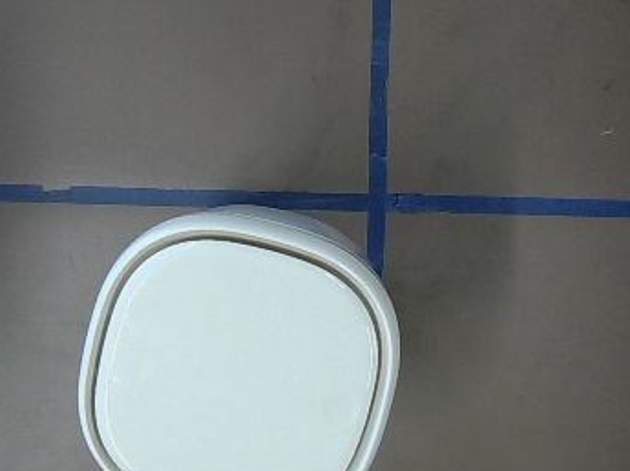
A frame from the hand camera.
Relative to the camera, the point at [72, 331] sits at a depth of 485 millimetres.
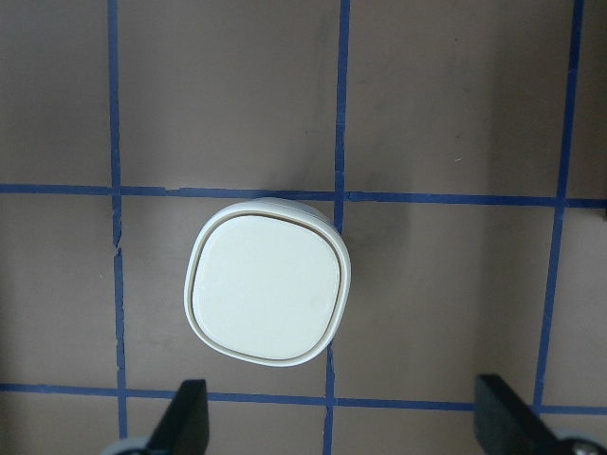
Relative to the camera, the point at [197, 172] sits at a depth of 469 millimetres.
